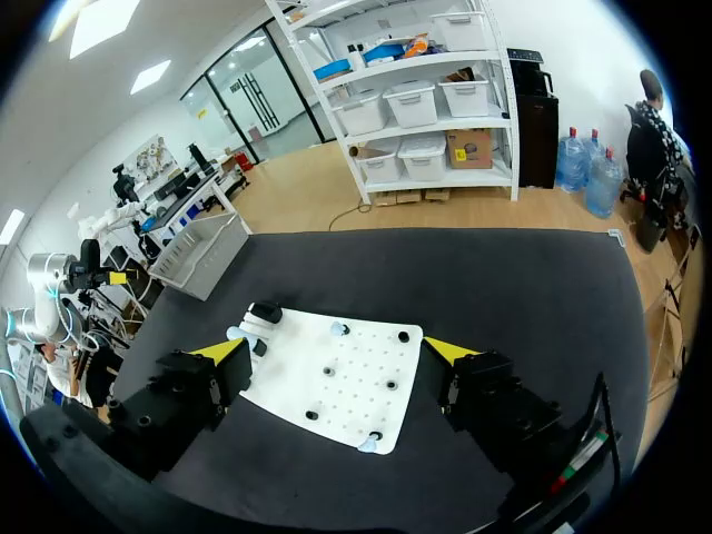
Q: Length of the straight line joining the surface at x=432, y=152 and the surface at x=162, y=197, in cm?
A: Best guess: 227.9 centimeters.
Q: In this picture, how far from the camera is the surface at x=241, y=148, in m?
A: 4.089 meters from the camera.
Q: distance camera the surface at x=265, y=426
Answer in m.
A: Looks like 0.244 meters.
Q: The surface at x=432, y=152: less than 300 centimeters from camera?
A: Yes
